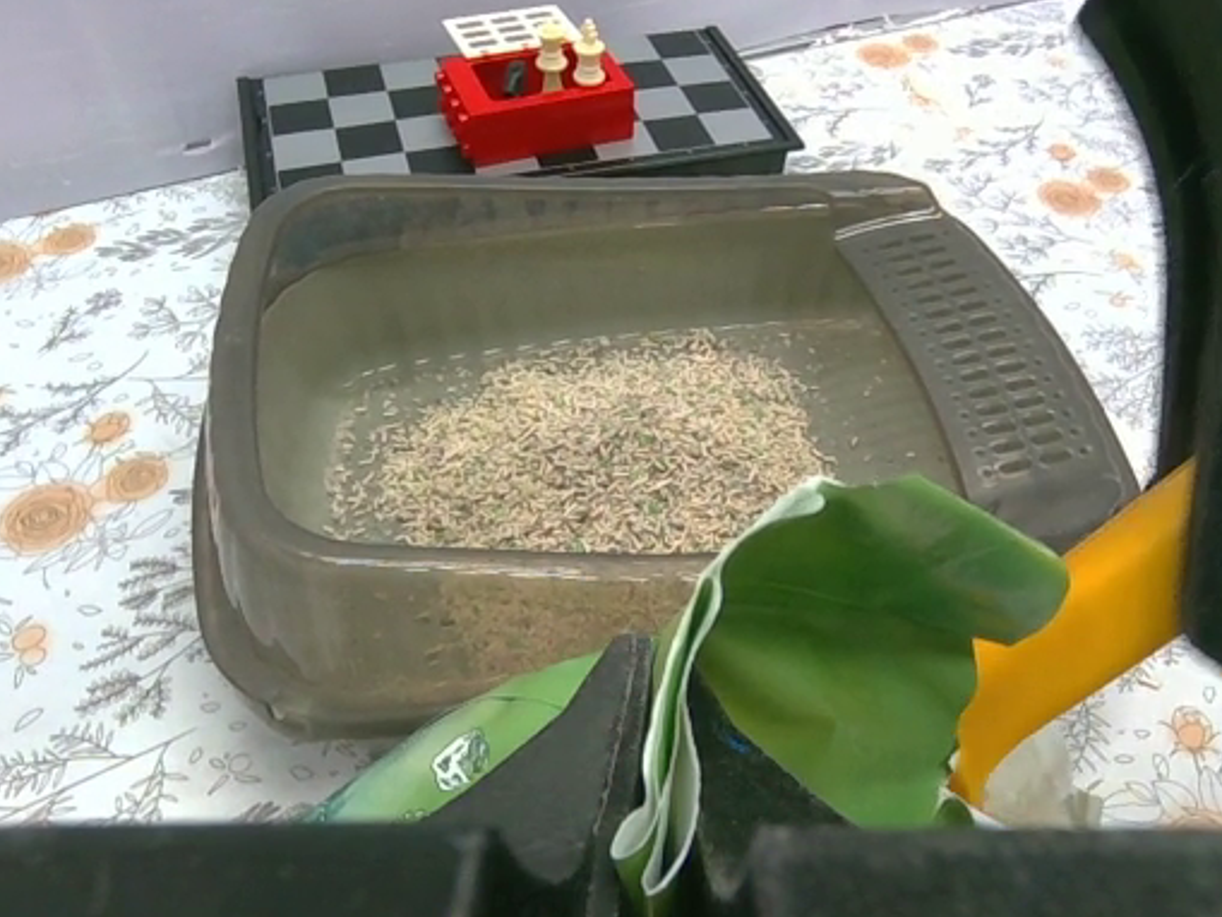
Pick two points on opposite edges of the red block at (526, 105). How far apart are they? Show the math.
True span ≈ 10.6 cm
Edge pixels: (446, 115), (632, 92)
Span in the image = √((632 - 446)² + (115 - 92)²) = 187 px
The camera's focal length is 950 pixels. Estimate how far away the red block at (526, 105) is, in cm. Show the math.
Distance from the camera = focal length × true span / span in the image = 950 × 10.6 / 187 = 53.9 cm
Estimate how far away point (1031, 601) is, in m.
0.153
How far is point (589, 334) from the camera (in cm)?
49.3
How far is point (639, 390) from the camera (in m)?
0.464
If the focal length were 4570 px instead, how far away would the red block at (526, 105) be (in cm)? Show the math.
Distance from the camera = focal length × true span / span in the image = 4570 × 10.6 / 187 = 259.0 cm
